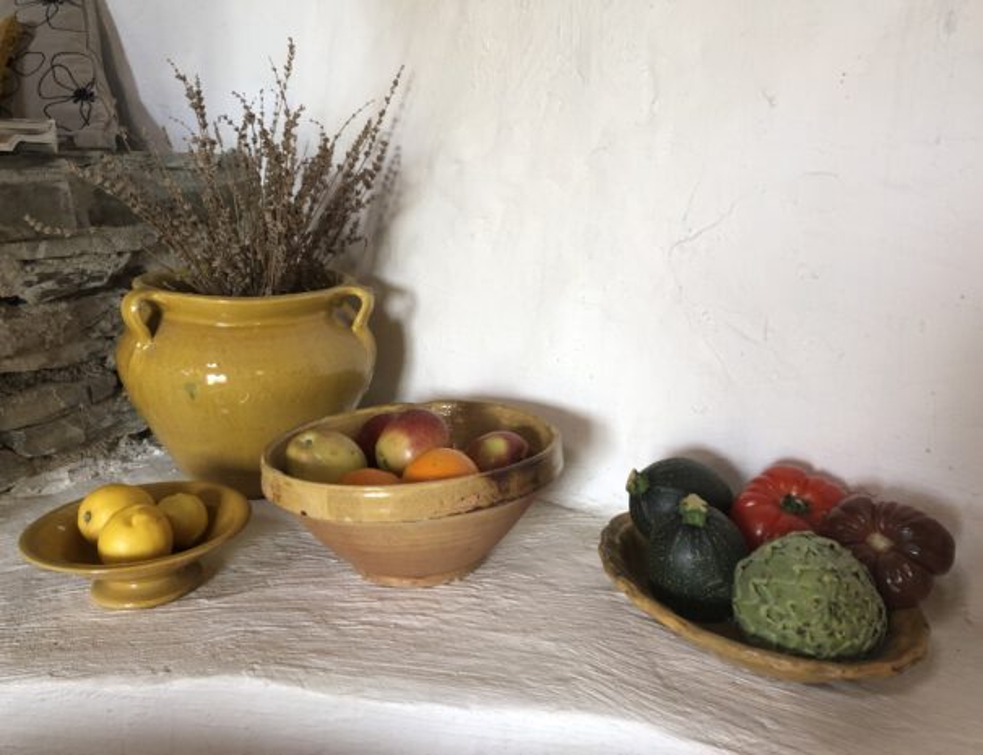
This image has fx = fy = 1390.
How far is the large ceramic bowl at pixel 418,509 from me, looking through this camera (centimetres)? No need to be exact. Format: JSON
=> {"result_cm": 121}
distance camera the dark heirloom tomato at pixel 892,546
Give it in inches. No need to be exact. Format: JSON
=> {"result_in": 46}
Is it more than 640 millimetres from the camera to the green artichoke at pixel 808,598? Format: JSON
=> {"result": true}
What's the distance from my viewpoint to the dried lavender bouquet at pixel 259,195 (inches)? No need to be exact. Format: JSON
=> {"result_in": 58}
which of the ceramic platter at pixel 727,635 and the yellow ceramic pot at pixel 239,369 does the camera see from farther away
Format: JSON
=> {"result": "yellow ceramic pot"}
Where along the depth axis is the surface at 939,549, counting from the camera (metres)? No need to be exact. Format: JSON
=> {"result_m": 1.17}
